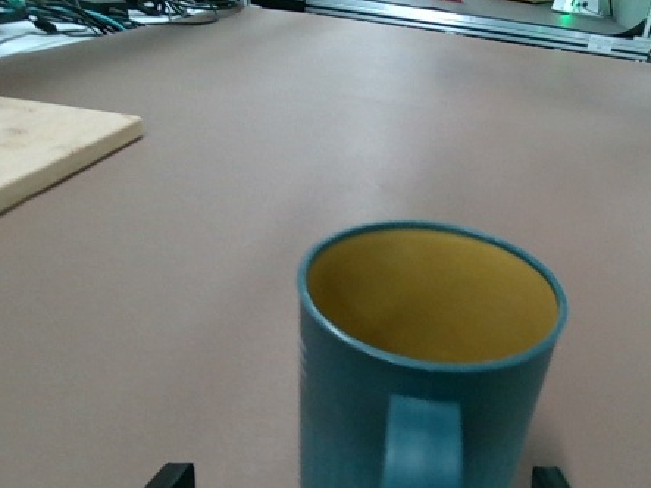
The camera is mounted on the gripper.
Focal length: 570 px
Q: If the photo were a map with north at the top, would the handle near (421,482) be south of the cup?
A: yes
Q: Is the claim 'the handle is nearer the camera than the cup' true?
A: yes
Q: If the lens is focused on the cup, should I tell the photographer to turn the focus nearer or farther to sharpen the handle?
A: nearer
